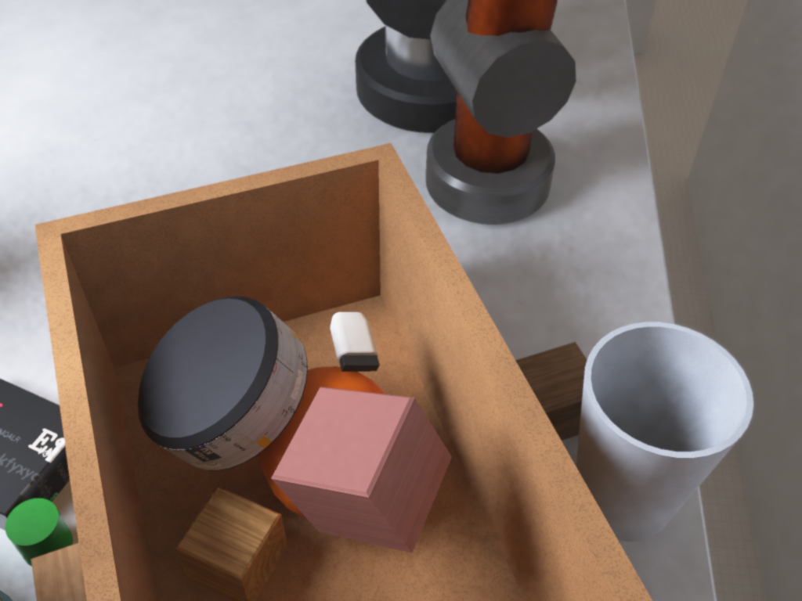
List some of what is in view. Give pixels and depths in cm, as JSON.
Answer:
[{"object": "block", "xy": [364, 467], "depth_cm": 35.3}, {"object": "cup", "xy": [660, 410], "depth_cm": 47.1}]

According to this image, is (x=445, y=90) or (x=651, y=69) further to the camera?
(x=651, y=69)

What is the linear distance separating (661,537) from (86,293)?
346 millimetres

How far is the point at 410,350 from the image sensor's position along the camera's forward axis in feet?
1.785

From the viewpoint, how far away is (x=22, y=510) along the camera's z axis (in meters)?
0.453

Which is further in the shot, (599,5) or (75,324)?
(599,5)

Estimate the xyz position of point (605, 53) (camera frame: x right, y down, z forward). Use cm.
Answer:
(18.3, -22.1, 78.0)

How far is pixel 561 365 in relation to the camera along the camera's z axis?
19.83 inches

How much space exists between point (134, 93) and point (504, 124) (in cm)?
34.2

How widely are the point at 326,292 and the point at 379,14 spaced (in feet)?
0.718

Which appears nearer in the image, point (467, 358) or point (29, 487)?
point (467, 358)

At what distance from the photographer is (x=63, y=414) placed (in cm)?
38.2

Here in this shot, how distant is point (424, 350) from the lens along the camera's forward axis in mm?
513

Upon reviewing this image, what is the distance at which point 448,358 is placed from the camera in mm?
467

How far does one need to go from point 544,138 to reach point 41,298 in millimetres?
372

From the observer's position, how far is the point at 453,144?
640 mm

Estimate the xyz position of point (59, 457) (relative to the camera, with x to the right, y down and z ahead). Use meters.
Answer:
(-0.187, 0.086, 0.478)

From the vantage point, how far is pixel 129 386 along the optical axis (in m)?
0.534
